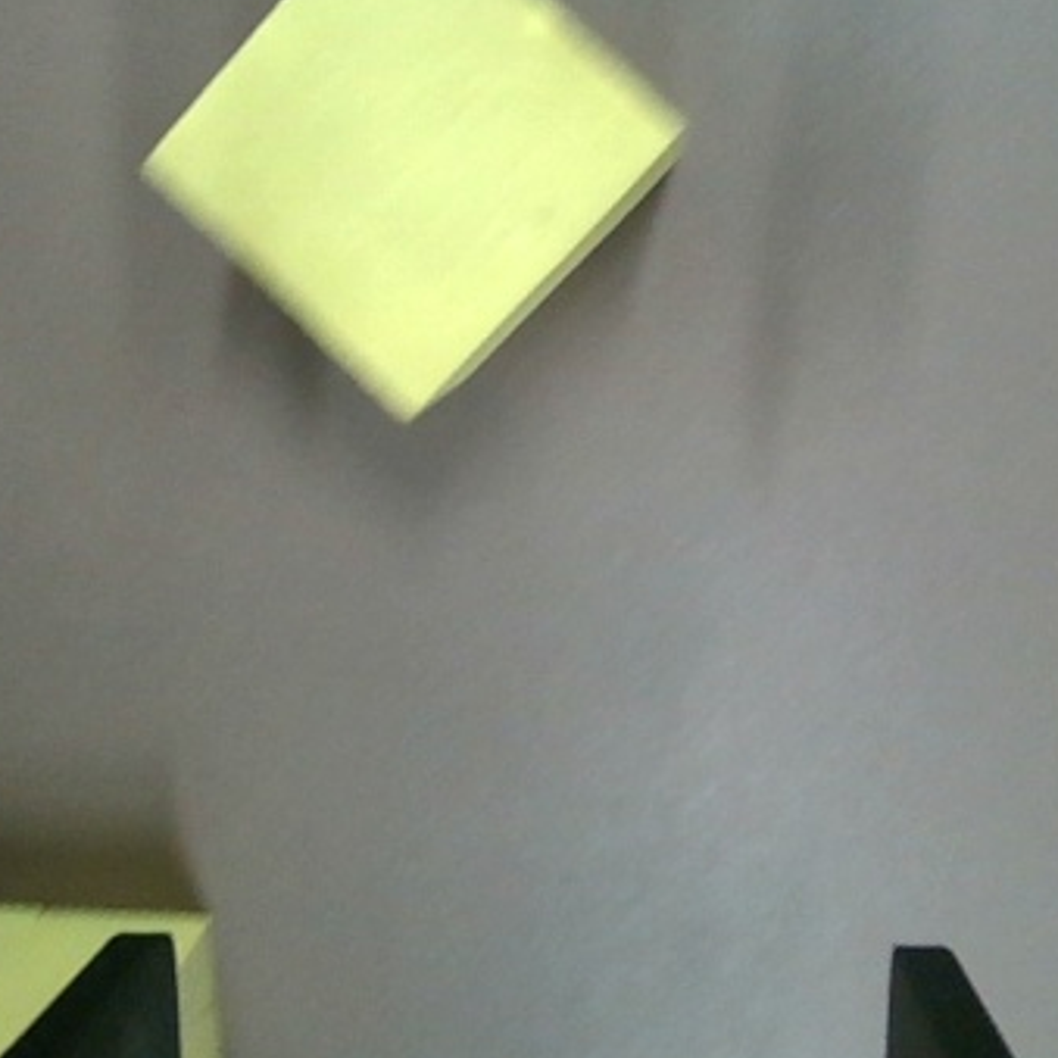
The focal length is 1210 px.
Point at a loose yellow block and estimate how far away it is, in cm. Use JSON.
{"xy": [416, 179], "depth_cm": 19.2}
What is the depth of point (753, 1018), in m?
0.29
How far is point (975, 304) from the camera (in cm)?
25.0
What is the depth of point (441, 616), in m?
0.27
